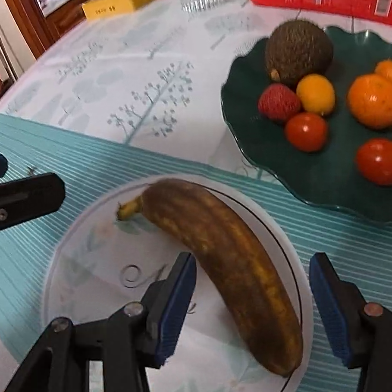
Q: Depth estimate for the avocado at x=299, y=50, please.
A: 0.177 m
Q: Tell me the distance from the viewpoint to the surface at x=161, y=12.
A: 0.408 m
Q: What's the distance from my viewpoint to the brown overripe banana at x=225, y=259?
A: 0.131 m
